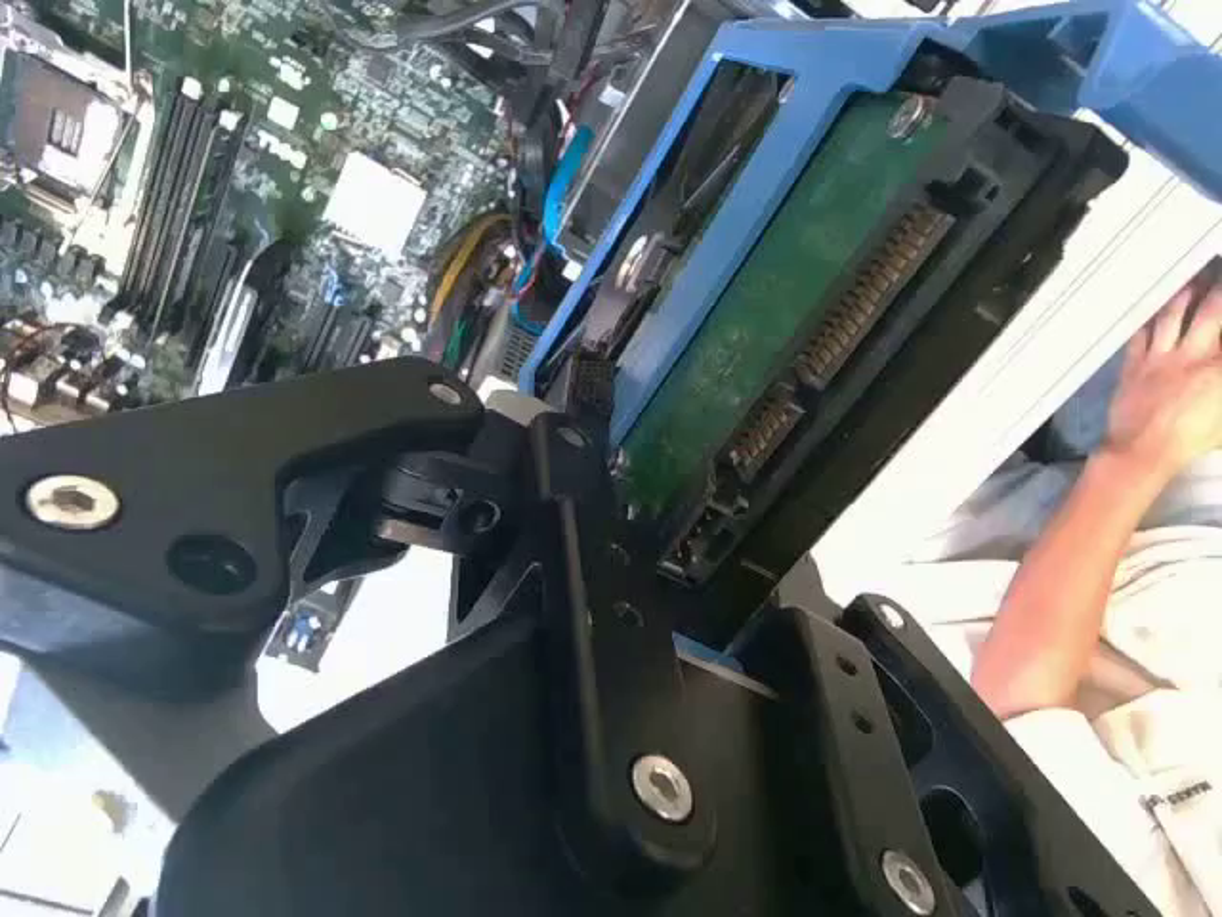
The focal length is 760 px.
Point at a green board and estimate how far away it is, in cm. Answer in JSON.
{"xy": [850, 182], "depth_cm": 10.2}
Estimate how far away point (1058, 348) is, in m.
0.497
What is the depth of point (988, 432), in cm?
53.1
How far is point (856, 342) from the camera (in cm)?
9.6
